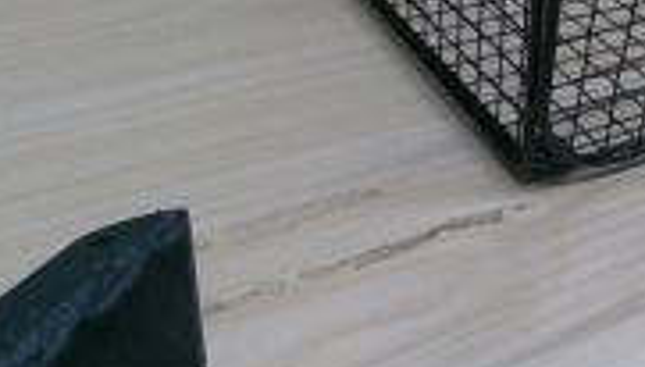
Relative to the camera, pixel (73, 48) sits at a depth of 0.315 m.
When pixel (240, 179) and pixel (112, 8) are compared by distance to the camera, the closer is pixel (240, 179).
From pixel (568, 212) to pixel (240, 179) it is 0.099 m.
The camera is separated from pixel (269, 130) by 0.264 m.
